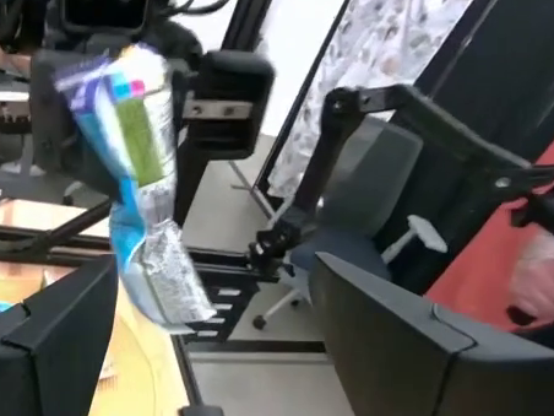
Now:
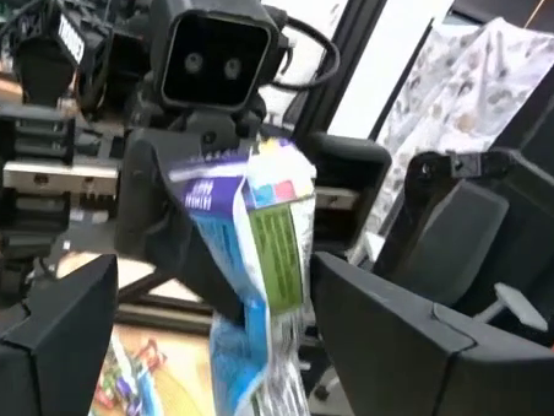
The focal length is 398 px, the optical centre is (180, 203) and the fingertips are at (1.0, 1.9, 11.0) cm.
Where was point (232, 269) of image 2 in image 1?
[106, 155]
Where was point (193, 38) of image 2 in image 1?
out of view
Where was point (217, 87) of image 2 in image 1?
[116, 11]
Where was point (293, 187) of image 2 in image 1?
[148, 81]
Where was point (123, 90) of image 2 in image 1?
[38, 20]
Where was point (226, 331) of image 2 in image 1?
[114, 211]
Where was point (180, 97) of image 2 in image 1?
[81, 21]
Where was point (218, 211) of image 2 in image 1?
[90, 107]
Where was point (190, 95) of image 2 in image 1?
[90, 19]
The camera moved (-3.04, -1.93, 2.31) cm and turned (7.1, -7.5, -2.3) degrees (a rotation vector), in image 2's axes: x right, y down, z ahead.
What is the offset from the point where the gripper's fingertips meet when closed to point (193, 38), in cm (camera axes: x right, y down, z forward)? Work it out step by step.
Same point in image 1: out of view, so can't triangulate
Estimated depth ~ 17.3 cm
Right of the camera = (x - centre x) * depth / focal length = (193 - 180) * 17.3 / 398 = 0.6 cm
Down from the camera = (y - centre y) * depth / focal length = (38 - 203) * 17.3 / 398 = -7.2 cm
From the fingertips = (right, down, depth) - fingertips = (0.6, -7.2, 17.3) - (1.0, 1.9, 11.0) = (-0.4, -9.1, 6.3) cm
Is that point where the fingertips would close? no
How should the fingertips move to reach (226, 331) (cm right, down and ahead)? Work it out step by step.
Same point in image 1: (114, 211)
Lens distortion: small
Without the rotation = (114, 211) rotated by (-7.1, 7.5, 2.3) degrees = (165, 259)
Shift in y = 259 - 331 = -72 px
Pixels from centre = 259 - 203 = 56 px
Depth = (focal length * move down - pixels from centre * move ahead) / shift = (398 * (-1.93) - 56 * 2.31) / (-72) = (-768.14 - 129.36) / (-72) = -897.5 / (-72) = 12.5 cm
Right of the camera = (x - centre x) * depth / focal length = (226 - 180) * 12.5 / 398 = 1.4 cm
Down from the camera = (y - centre y) * depth / focal length = (331 - 203) * 12.5 / 398 = 4.0 cm
From the fingertips = (right, down, depth) - fingertips = (1.4, 4.0, 12.5) - (1.0, 1.9, 11.0) = (0.4, 2.1, 1.5) cm
Is that point where the fingertips would close? no
